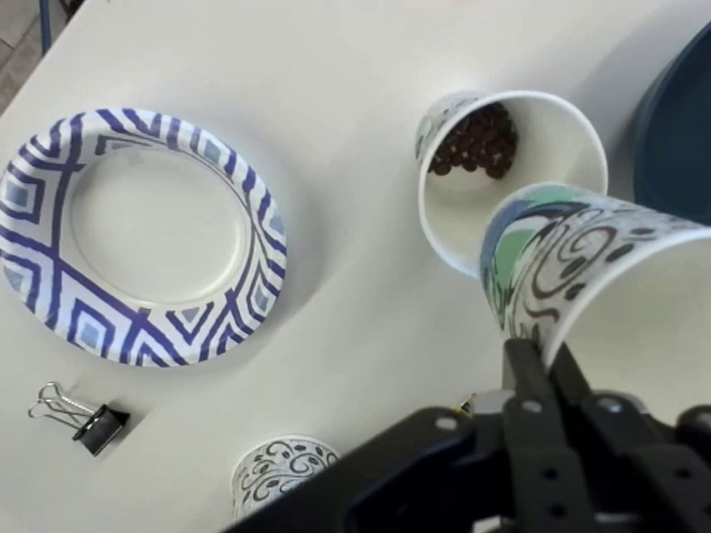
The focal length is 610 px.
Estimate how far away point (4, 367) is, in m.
0.391
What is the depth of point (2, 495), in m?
0.433
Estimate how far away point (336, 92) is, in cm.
35.0
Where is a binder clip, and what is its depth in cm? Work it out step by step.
Location: (99, 430)
Endpoints: (39, 391), (115, 437)
Apparent size = sqrt((115 - 39)^2 + (437 - 391)^2) = 89 px
Actual size ≈ 5.7 cm
Depth = focal length * actual size / apparent size = 610 * 5.7 / 89 = 39.1 cm
